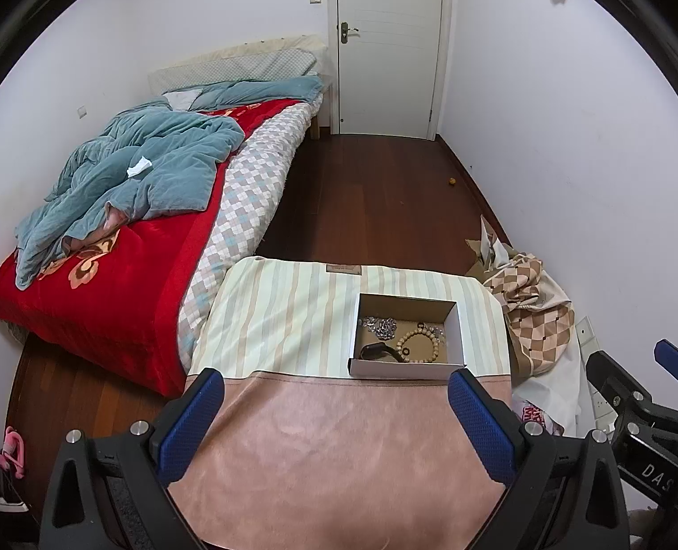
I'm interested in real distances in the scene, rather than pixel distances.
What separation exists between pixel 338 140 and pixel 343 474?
2271 mm

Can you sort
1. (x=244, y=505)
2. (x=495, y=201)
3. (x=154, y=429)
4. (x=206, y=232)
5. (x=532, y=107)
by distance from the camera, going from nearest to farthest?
(x=154, y=429), (x=244, y=505), (x=206, y=232), (x=532, y=107), (x=495, y=201)

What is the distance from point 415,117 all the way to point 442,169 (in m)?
0.631

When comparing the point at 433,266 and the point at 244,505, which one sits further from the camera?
the point at 433,266

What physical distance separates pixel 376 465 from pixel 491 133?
1.665m

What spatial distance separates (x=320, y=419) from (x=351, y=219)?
1.144 m

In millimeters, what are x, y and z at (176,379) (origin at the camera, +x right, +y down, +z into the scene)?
(-350, 221, 480)

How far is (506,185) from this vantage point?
119.4cm

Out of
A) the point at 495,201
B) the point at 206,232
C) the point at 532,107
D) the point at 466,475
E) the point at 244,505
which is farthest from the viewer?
the point at 495,201

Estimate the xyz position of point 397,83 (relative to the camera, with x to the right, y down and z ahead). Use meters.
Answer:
(0.479, -1.572, 1.790)

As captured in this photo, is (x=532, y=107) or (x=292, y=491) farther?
(x=532, y=107)

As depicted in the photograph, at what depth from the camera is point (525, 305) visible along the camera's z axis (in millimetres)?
747

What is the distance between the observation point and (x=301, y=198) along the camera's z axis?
1.525 metres

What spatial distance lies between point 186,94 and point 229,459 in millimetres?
2347

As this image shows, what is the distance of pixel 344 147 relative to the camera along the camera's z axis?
2.000m

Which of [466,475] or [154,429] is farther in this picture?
[466,475]

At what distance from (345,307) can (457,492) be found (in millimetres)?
388

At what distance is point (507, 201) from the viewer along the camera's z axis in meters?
1.195

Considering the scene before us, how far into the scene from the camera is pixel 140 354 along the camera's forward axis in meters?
0.473

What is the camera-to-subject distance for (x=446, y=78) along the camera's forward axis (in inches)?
66.56

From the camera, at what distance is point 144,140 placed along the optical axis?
778mm

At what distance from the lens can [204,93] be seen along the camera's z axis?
159.0cm

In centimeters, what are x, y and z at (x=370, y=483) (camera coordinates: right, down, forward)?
(4.8, 30.5, 31.4)
